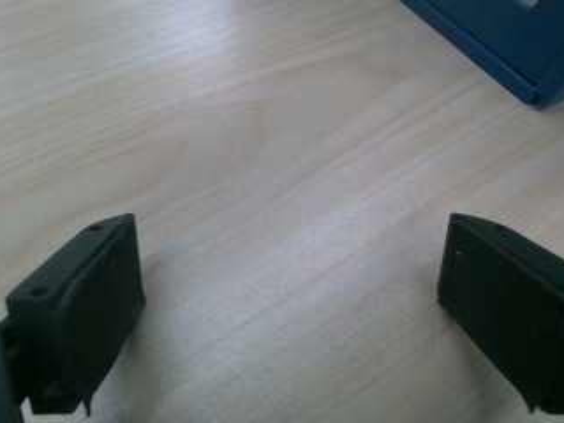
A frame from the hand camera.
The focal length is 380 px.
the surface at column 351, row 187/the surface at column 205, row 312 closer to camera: surface at column 205, row 312
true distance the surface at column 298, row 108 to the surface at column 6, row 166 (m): 0.101
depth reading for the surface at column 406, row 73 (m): 0.149
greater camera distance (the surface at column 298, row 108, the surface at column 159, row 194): surface at column 298, row 108
